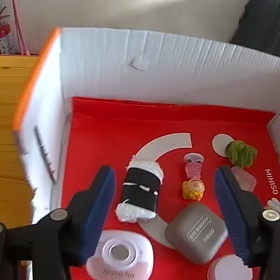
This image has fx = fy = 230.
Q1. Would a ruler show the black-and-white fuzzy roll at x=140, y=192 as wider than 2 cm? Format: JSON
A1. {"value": true}

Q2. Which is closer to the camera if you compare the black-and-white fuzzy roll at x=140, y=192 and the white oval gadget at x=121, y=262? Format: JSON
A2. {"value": "white oval gadget"}

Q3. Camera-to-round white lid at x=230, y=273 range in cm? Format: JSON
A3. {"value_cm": 15.8}

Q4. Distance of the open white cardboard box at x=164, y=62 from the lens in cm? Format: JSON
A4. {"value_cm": 22.0}

